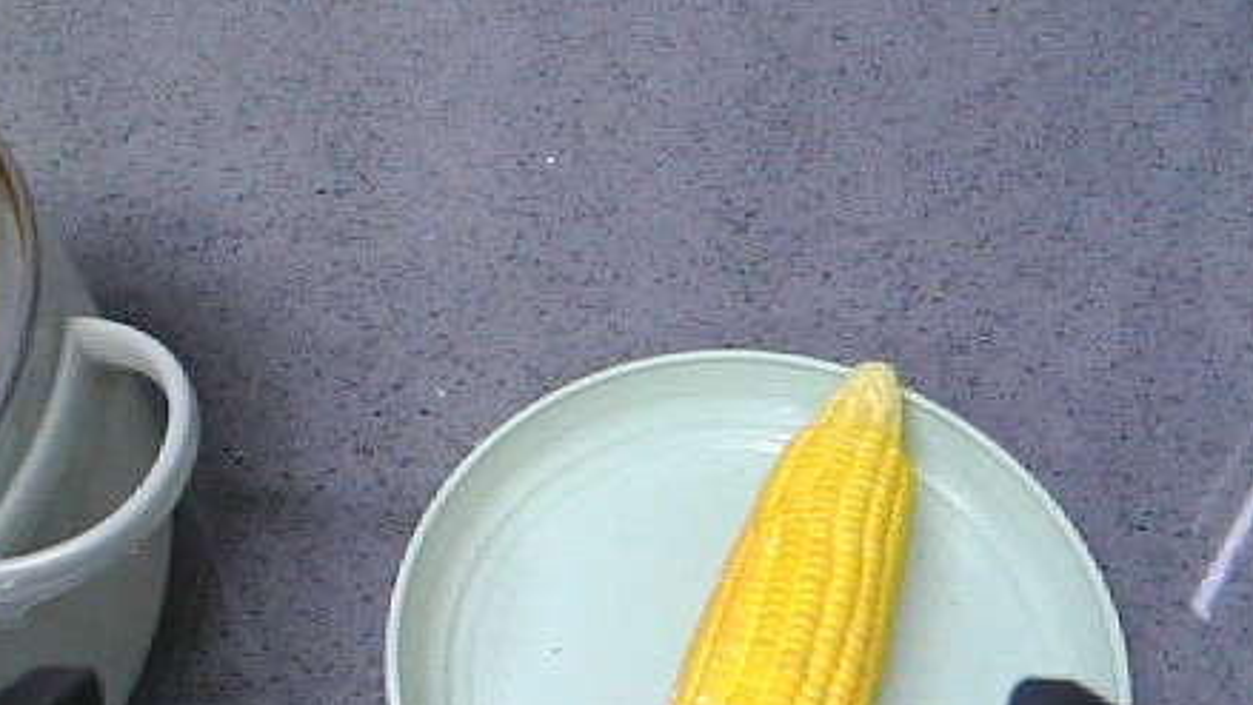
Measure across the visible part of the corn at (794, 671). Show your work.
Real size ~ 4.7 cm
Edge pixels: (692, 647), (875, 691)
Size in the image = sqrt((875 - 692)**2 + (691 - 647)**2) = 188 px
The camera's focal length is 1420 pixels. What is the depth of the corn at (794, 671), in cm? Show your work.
Distance from the camera = focal length * real size / size in the image = 1420 * 4.7 / 188 = 35.5 cm
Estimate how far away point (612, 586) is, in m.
0.412
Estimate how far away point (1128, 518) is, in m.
0.433
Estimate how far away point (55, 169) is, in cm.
53.7
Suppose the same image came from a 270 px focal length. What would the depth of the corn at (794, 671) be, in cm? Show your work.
Distance from the camera = focal length * real size / size in the image = 270 * 4.7 / 188 = 6.8 cm
